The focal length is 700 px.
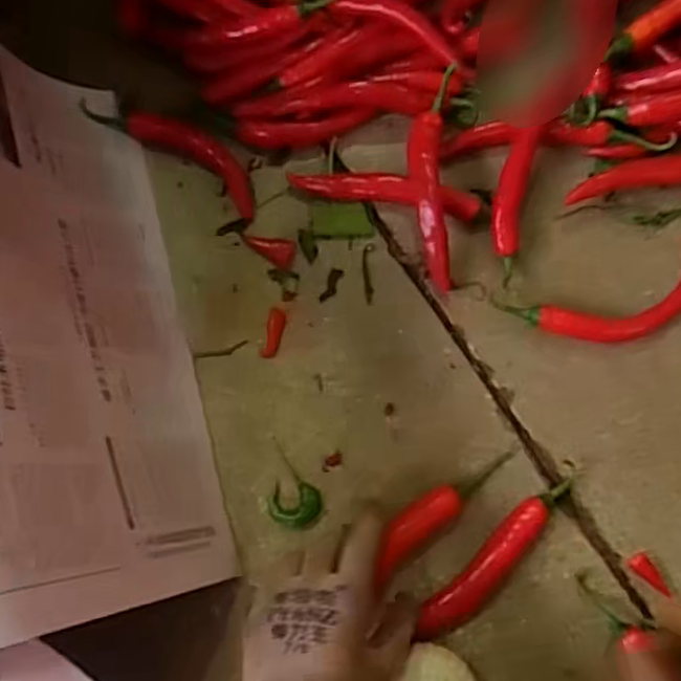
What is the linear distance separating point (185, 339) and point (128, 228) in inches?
3.56

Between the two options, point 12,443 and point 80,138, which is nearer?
point 12,443

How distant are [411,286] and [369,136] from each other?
4.97 inches

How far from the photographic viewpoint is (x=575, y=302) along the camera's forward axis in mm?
506

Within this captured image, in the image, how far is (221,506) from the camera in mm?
471

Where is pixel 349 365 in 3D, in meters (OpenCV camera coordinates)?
(0.006, 0.018, 0.499)

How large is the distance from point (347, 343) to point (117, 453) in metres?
0.18

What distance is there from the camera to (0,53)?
0.47 metres

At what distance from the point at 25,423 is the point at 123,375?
100 millimetres

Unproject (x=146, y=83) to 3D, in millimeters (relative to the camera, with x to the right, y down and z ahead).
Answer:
(-151, -200, 541)

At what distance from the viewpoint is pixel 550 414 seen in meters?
0.48

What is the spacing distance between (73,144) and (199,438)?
228mm

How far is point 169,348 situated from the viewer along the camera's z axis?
492mm

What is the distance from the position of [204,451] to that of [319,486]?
8.3 centimetres

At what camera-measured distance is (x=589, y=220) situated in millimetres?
514

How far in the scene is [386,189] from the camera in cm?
49.8

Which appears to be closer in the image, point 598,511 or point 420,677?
point 420,677

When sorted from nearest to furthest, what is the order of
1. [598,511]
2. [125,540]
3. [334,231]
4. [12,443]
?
[12,443], [125,540], [598,511], [334,231]

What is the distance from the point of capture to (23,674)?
0.31 meters

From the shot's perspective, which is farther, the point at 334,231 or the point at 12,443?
the point at 334,231

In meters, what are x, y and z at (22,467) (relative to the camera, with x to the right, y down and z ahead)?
(-0.155, 0.062, 0.338)

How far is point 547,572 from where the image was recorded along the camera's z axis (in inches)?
18.23

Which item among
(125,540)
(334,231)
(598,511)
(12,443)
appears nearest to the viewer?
(12,443)
